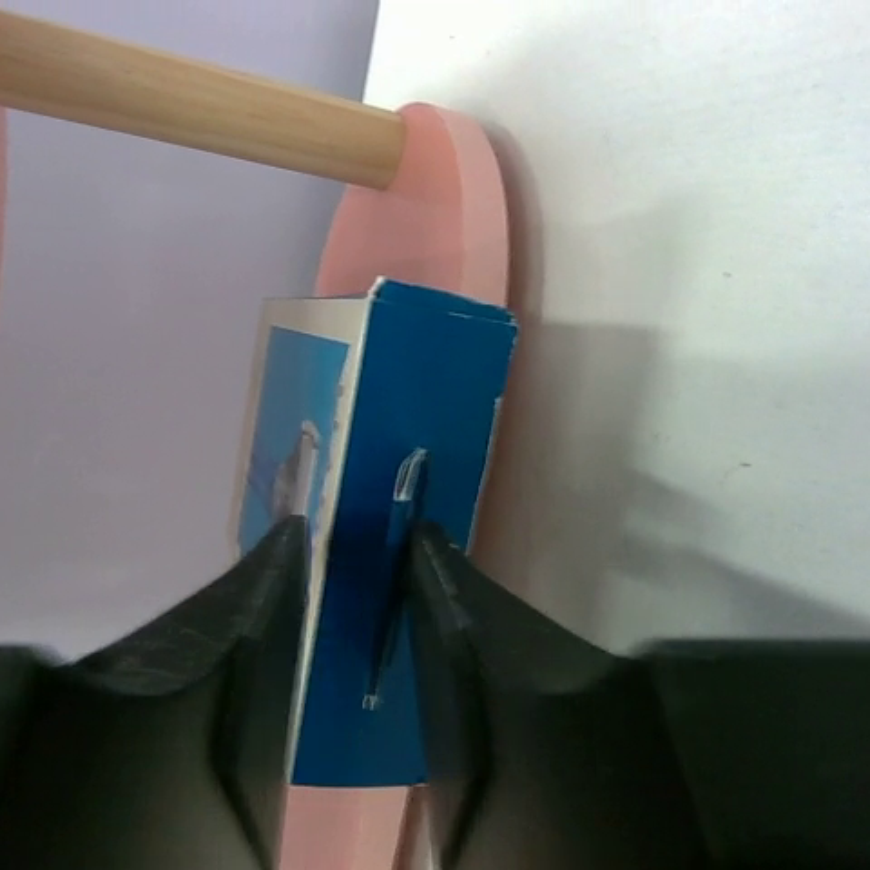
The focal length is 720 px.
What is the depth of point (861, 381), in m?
0.121
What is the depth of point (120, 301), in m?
0.457
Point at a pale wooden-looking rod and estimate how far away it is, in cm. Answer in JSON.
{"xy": [42, 67], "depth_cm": 22.6}
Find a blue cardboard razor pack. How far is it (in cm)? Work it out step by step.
Location: (376, 388)
Edges: (294, 781), (398, 283)
Size in pixels = sqrt((398 - 294)^2 + (781 - 283)^2) = 509 px
Physical size ≈ 10.7 cm
Depth = focal length * physical size / size in pixels = 720 * 10.7 / 509 = 15.1 cm
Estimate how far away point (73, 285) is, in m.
0.446
